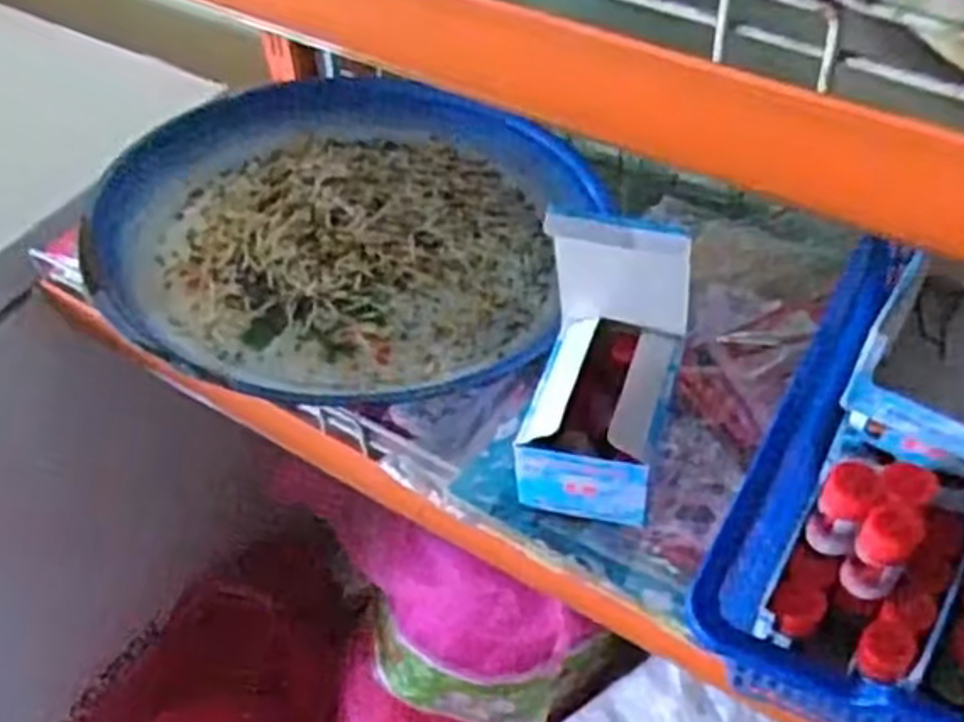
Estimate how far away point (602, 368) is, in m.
0.524
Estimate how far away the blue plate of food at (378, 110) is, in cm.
78.0
